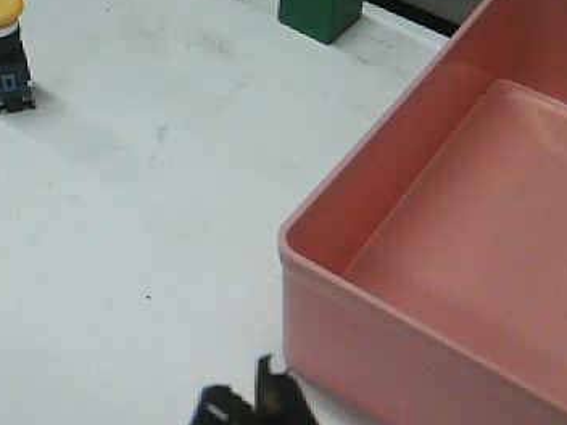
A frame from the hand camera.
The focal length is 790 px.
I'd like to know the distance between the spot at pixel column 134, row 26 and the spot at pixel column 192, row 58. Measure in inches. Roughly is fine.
2 in
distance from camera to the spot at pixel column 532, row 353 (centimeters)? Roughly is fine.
45 cm
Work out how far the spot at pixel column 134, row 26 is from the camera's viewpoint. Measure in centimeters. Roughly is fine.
61 cm
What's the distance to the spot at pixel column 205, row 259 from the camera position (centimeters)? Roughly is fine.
47 cm
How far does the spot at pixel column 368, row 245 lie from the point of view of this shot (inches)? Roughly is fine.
19 in
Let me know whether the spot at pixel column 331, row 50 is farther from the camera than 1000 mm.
No
